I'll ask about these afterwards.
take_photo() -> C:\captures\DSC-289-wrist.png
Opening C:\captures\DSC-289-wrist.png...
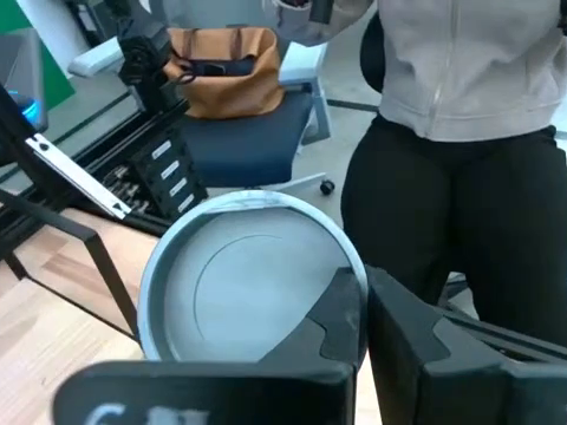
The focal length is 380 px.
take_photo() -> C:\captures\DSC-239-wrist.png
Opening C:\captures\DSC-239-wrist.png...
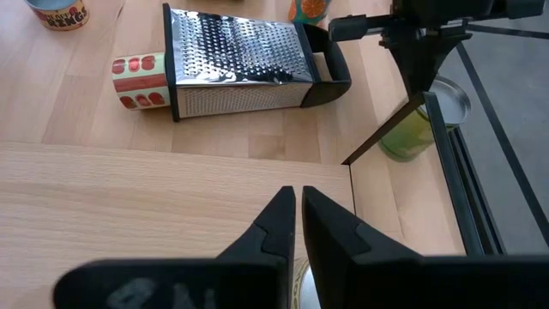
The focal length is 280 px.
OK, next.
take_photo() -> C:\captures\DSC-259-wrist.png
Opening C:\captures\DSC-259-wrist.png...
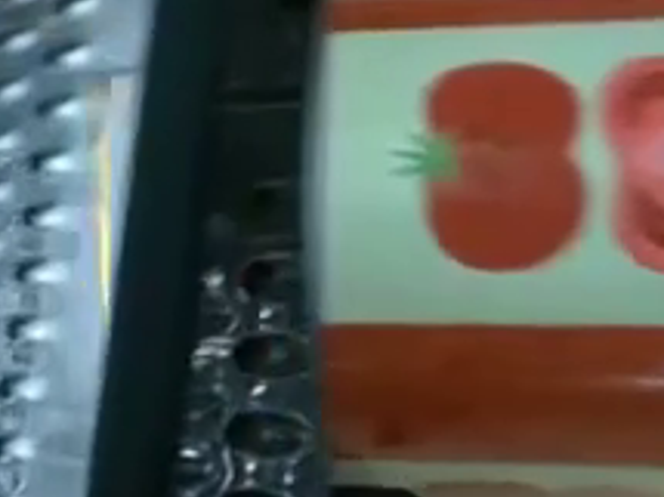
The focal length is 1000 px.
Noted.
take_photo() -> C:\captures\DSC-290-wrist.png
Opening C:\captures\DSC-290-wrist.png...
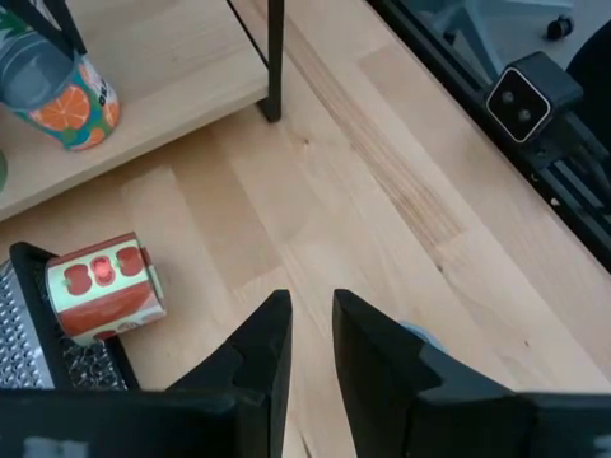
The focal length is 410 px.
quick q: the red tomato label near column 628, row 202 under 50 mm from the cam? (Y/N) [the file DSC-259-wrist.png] N
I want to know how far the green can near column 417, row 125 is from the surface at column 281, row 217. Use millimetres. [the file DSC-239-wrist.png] 279 mm
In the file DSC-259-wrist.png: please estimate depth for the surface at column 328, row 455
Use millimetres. 105 mm
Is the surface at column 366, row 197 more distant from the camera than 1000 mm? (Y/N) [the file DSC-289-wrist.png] N
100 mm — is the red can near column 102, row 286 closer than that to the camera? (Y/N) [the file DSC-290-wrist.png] N
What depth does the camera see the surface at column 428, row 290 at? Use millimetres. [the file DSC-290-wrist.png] 293 mm
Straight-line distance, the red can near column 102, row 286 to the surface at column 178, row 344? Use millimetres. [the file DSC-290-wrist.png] 75 mm
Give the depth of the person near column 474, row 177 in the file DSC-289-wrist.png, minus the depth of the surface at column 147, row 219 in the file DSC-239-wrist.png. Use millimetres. 385 mm
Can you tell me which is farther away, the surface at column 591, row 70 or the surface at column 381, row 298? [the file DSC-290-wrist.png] the surface at column 591, row 70
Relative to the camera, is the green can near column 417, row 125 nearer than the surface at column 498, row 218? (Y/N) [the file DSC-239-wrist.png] Y
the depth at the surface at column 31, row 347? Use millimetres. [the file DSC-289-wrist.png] 382 mm
